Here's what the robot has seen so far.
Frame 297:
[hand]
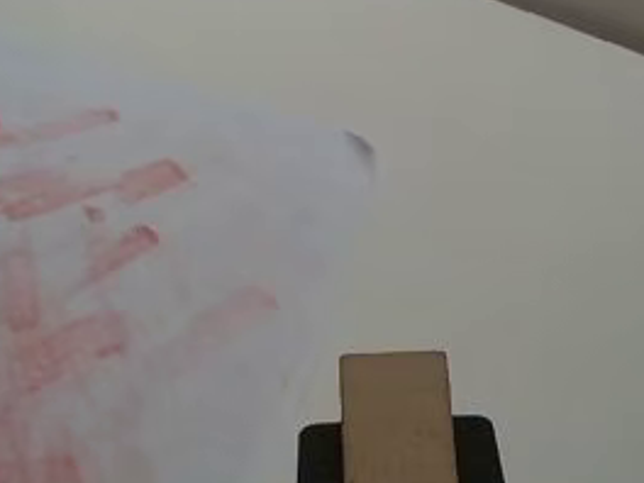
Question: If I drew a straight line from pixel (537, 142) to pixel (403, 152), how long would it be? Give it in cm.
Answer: 4.8 centimeters

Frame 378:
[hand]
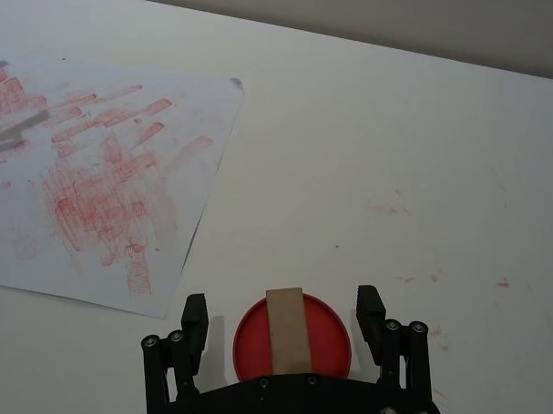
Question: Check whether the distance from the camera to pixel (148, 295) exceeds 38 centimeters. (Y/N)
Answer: N

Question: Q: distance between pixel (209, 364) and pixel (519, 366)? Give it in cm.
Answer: 17.3 centimeters

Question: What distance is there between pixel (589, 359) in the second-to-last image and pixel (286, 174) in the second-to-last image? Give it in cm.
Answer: 11.3 centimeters

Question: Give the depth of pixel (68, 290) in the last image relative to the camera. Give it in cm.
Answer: 21.4 centimeters

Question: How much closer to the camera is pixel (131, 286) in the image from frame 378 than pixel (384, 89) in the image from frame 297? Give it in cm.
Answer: 12.5 centimeters

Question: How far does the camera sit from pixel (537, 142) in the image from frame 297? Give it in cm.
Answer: 33.2 centimeters

